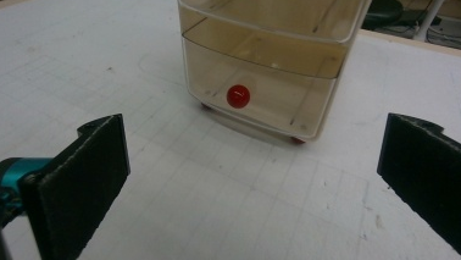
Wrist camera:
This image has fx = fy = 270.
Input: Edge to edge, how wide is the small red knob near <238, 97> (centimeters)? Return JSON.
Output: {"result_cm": 1.6}
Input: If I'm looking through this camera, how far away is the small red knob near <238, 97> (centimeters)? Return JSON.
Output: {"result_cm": 18.9}
